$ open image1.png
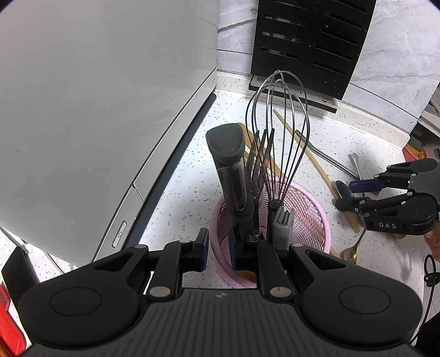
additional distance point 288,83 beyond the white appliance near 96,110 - 19 centimeters
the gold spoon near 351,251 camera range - 22 centimeters
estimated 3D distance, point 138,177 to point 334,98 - 34 centimeters
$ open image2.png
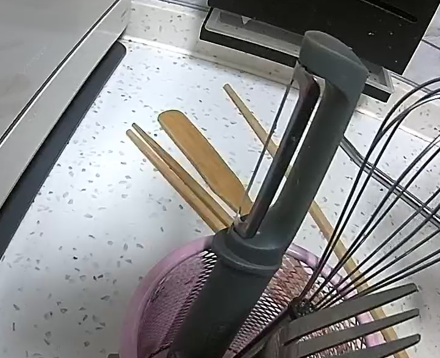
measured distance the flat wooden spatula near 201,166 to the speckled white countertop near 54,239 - 11 centimeters
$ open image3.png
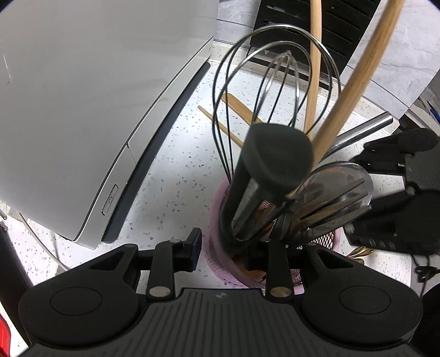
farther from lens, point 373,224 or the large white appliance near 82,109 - point 373,224
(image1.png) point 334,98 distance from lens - 31 centimeters
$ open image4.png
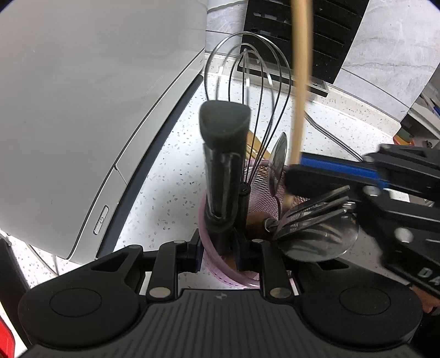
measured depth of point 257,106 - 33 centimeters
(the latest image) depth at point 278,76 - 30 centimeters
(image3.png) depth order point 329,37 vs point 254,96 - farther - point 254,96
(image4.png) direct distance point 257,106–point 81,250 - 33 centimeters
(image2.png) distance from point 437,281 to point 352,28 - 19 centimeters
